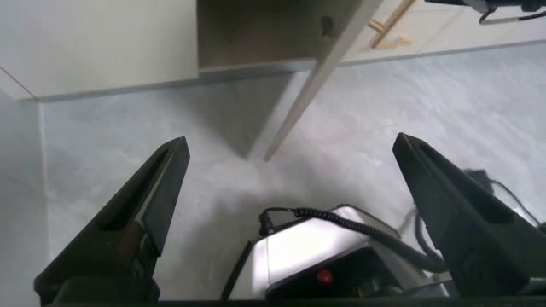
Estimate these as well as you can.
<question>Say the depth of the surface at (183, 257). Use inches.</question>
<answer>The surface at (183, 257) sits about 29.3 in away.</answer>
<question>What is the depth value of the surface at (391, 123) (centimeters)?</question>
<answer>Roughly 106.8 cm.</answer>
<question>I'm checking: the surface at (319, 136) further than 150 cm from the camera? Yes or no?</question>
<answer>No.</answer>
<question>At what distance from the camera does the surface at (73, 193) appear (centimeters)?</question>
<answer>Maybe 73.0 cm.</answer>
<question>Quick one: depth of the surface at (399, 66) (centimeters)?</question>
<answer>About 118.5 cm.</answer>
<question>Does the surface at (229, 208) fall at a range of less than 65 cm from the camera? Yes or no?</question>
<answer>No.</answer>
